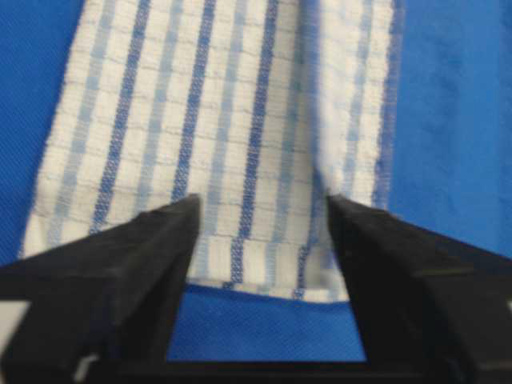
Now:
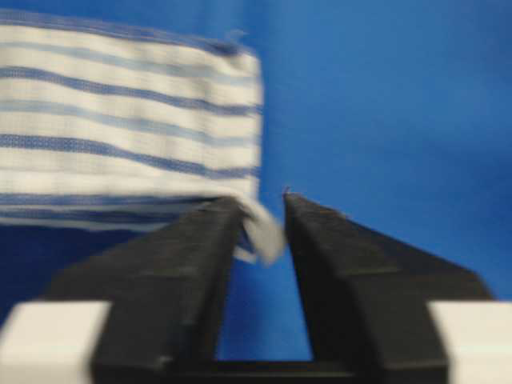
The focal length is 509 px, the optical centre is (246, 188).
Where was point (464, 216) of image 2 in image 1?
out of view
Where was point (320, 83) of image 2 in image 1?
out of view
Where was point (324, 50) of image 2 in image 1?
out of view
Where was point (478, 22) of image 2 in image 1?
out of view
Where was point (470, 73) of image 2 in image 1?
out of view
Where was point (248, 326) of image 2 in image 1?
out of view
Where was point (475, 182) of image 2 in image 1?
out of view
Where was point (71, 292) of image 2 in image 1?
on the gripper
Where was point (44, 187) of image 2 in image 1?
out of view
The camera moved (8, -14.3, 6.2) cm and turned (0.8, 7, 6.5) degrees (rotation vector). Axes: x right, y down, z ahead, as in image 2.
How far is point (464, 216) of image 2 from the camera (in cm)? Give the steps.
Match in image 1: out of view, so can't triangulate
Estimated depth ≈ 21.3 cm
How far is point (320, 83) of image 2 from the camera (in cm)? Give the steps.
Match in image 1: out of view, so can't triangulate
Estimated depth ≈ 21.8 cm
